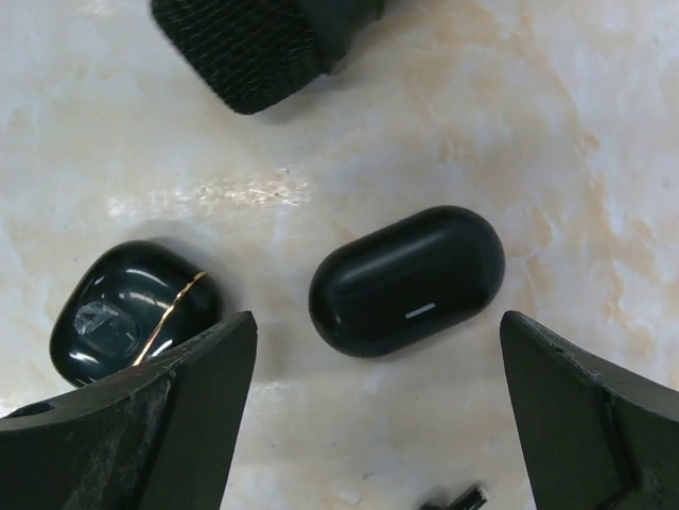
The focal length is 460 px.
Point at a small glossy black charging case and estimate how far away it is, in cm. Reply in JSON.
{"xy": [144, 302], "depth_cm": 14.0}
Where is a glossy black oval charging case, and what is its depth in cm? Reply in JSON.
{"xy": [404, 282], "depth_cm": 14.3}
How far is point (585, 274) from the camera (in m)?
0.171
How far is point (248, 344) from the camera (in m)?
0.139
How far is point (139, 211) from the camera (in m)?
0.156
